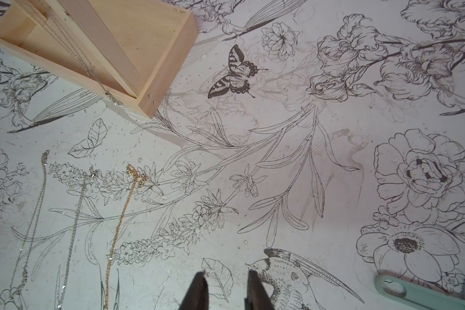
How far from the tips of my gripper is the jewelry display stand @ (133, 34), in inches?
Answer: 15.1
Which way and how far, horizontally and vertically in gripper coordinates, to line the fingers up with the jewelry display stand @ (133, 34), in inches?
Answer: left 6.1, then up 4.7
